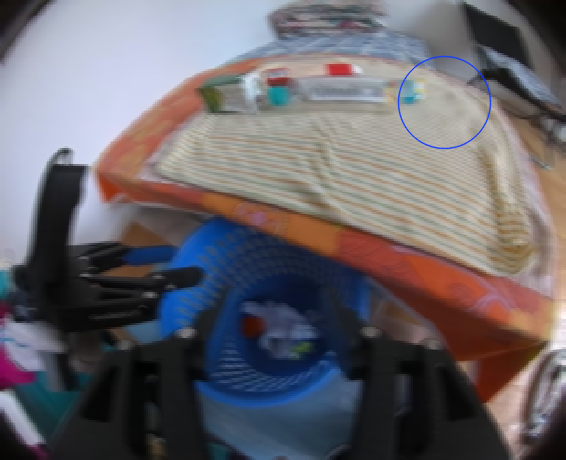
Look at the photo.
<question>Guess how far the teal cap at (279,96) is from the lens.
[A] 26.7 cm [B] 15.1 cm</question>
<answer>A</answer>
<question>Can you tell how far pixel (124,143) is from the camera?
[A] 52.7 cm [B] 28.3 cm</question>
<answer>A</answer>
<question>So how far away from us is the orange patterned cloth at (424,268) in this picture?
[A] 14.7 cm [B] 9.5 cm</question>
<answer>A</answer>
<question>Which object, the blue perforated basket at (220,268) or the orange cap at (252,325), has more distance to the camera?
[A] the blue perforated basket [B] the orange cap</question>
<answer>B</answer>
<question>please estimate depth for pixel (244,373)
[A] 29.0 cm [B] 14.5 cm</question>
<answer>A</answer>
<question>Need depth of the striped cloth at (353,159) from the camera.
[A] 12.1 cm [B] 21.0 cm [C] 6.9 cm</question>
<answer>B</answer>
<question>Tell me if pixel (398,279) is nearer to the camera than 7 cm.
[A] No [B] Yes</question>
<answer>A</answer>
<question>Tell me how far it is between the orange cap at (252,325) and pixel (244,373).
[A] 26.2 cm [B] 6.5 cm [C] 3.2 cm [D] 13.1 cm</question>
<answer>D</answer>
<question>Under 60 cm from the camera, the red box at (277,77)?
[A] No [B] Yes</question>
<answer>B</answer>
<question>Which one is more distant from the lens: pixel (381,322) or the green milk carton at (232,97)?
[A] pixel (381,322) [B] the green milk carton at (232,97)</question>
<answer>A</answer>
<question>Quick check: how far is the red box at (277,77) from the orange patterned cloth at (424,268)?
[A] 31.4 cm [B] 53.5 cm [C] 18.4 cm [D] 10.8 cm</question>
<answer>A</answer>
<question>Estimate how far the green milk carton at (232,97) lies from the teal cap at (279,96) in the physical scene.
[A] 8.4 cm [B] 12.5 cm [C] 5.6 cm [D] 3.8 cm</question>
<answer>A</answer>
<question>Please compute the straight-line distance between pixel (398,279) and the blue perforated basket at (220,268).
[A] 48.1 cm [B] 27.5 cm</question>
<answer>B</answer>
